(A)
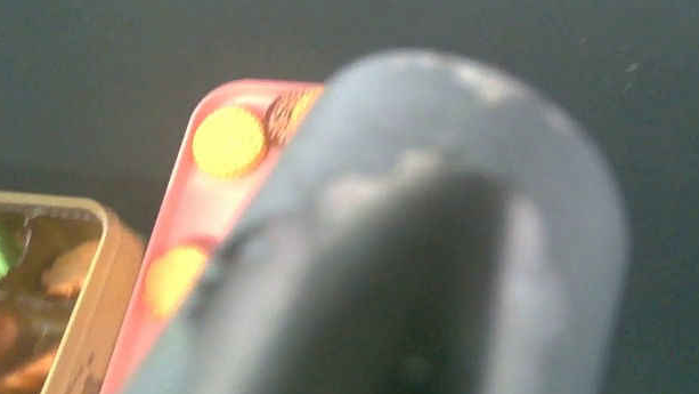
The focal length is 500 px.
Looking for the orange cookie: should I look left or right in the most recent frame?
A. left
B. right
A

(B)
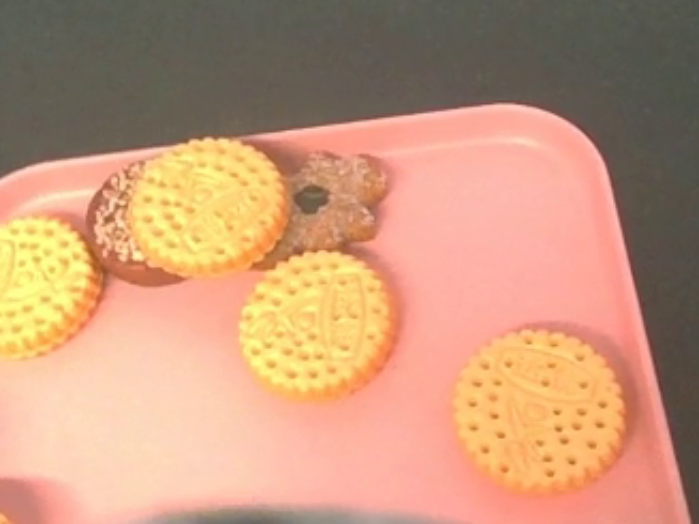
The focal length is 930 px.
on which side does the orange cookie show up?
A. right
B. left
A

